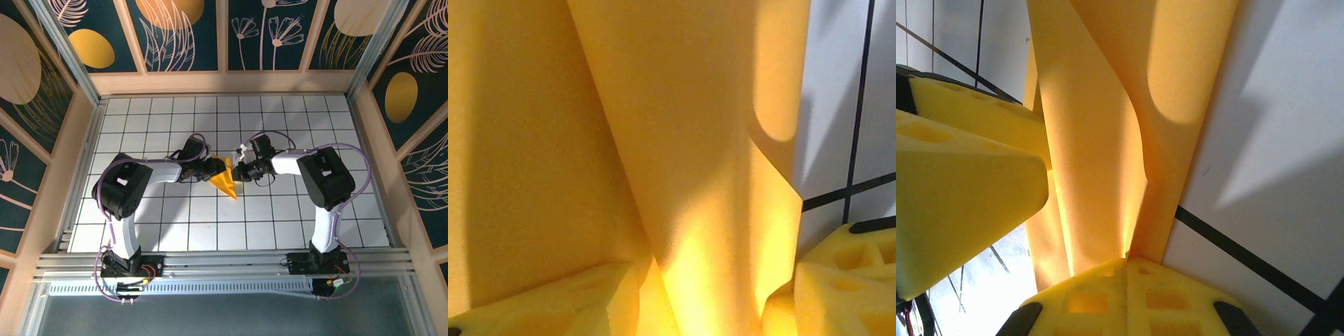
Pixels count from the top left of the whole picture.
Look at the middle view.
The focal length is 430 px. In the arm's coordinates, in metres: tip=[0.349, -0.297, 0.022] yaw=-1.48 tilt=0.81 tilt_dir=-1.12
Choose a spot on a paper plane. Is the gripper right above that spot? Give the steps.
Paper plane: at (502, 135)
Where the gripper would land: (714, 282)
Offset right in the picture ≈ -0.036 m
Offset up in the picture ≈ 0.036 m
Picture right, in the arm's axes = (cos(yaw), sin(yaw)) = (cos(-1.48), sin(-1.48)) = (0.091, -0.996)
Picture up, in the arm's axes = (-sin(yaw), cos(yaw)) = (0.996, 0.091)
Move = offset right × picture right + offset up × picture up = -0.036 × (0.091, -0.996) + 0.036 × (0.996, 0.091) = (0.033, 0.039) m
Goal = tip + move = (0.349, -0.297) + (0.033, 0.039) = (0.382, -0.258) m
Length of the move = √(0.033² + 0.039²) = 0.051 m
Lined up (within 0.02 m)? 0.051 ≥ 0.02, so no
